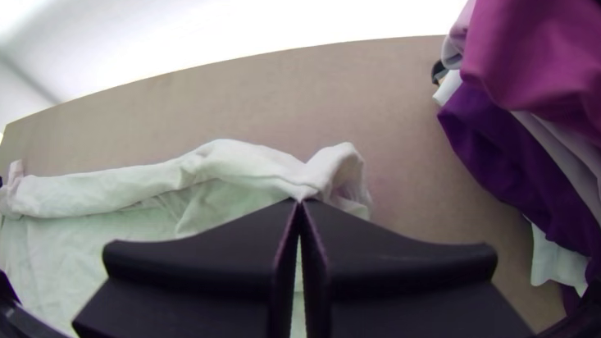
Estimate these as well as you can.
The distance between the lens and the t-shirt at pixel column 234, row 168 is 16cm.
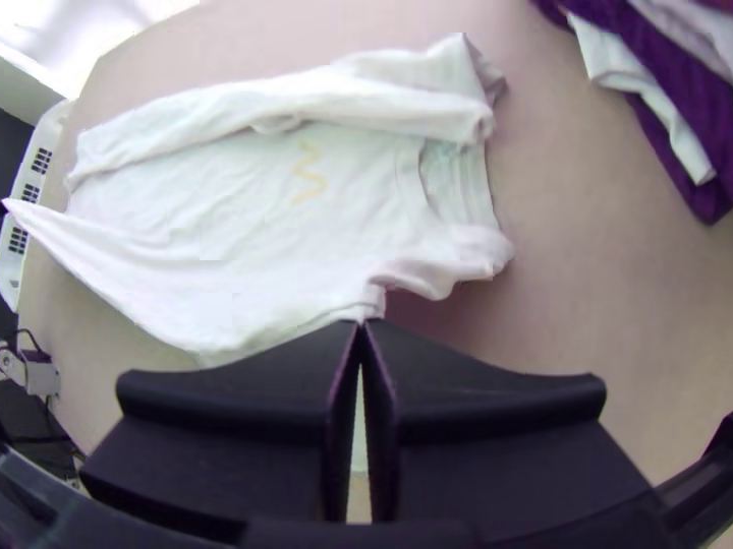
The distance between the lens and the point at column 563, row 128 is 21cm.
